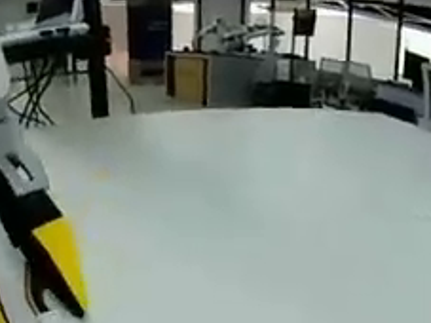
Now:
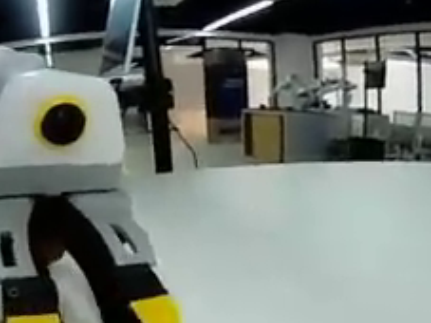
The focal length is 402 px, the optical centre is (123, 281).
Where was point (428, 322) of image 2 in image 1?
[357, 251]
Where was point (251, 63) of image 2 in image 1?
[176, 6]
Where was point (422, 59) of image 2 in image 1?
[354, 10]
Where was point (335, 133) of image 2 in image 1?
[260, 77]
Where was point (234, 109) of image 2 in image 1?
[157, 51]
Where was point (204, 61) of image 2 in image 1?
[127, 3]
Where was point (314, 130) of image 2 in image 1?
[238, 73]
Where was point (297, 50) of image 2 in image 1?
out of view
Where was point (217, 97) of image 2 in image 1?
[140, 39]
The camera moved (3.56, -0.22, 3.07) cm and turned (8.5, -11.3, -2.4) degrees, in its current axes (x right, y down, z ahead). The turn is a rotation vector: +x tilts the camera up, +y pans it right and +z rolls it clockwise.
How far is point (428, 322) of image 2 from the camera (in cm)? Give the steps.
Same point in image 1: (357, 251)
Lens distortion: too large to triangulate
Depth ~ 17.8 cm
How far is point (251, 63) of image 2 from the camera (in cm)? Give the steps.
Same point in image 1: (176, 6)
Lens distortion: too large to triangulate
Depth ~ 528.0 cm
